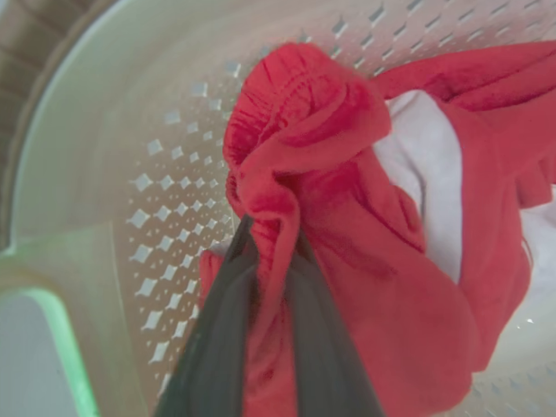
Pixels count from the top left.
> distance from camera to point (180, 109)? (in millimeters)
99
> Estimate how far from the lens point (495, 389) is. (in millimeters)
184
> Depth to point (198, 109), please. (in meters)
0.104
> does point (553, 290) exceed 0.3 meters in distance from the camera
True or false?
False.
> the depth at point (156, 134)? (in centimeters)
9.9
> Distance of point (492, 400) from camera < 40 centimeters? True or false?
True.
